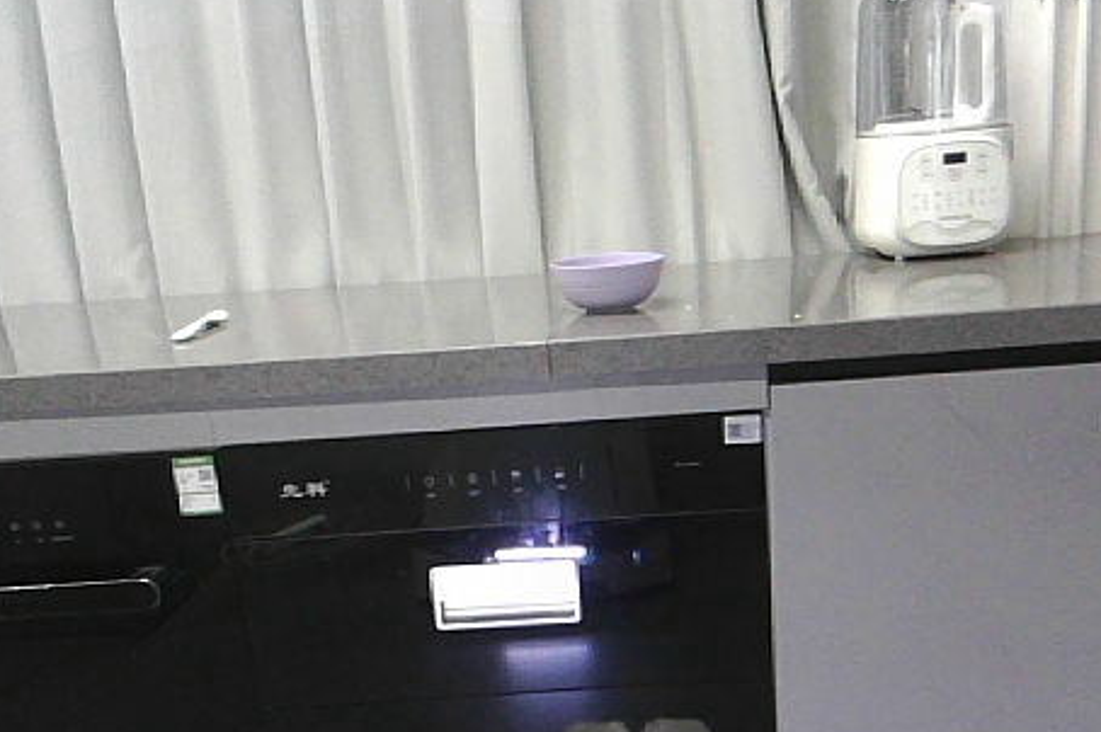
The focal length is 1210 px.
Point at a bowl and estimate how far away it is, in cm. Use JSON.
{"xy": [605, 282], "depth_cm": 135.3}
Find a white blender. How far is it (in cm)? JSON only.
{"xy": [934, 134], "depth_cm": 158.9}
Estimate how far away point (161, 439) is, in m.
1.291
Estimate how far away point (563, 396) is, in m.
1.270
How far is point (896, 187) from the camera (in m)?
1.607
